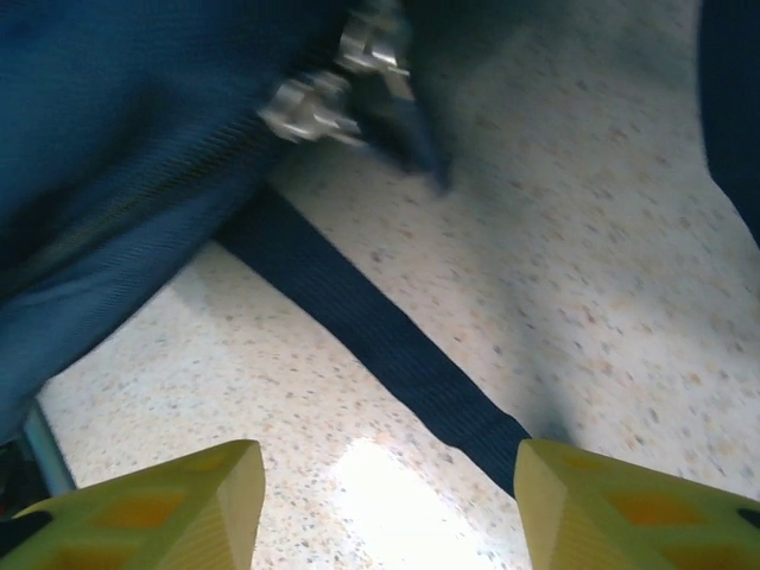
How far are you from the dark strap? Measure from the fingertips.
0.144 m
